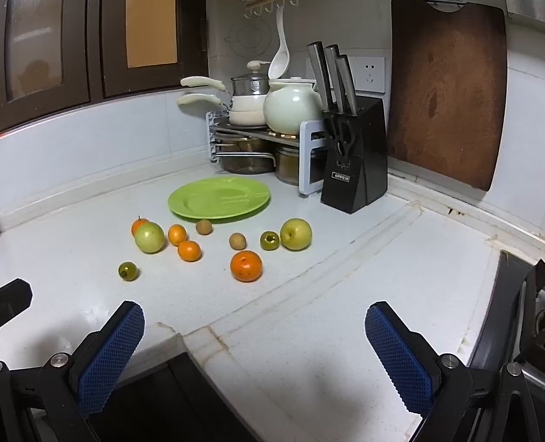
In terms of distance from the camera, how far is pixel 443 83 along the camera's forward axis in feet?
1.367

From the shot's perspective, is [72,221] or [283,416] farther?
[72,221]

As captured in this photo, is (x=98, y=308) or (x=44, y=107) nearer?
(x=98, y=308)

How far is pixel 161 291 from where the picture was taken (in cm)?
33.3

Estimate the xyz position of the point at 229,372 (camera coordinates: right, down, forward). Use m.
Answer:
(-0.041, 0.151, 0.234)

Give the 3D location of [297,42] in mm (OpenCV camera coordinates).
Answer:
(82, -530, 673)

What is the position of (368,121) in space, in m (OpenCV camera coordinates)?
(0.180, -0.185, 0.455)

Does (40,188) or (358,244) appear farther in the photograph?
(40,188)

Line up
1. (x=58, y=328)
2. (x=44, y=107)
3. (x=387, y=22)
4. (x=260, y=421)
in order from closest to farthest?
(x=260, y=421)
(x=58, y=328)
(x=387, y=22)
(x=44, y=107)

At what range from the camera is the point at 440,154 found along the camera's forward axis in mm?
483

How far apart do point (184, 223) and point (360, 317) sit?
357 millimetres

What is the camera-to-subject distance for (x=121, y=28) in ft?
1.803

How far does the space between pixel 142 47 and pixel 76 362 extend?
882 mm

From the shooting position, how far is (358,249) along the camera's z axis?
423 mm

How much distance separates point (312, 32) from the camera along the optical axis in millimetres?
620

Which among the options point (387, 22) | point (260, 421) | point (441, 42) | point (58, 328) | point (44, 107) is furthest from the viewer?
point (44, 107)

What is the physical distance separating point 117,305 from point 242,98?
593 mm

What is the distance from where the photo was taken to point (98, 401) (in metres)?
0.058

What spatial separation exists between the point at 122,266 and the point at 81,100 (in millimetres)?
575

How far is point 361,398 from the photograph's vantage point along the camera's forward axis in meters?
0.205

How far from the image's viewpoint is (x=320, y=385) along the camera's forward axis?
0.221 m

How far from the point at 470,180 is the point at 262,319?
48.9 cm

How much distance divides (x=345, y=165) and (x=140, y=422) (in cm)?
55.6
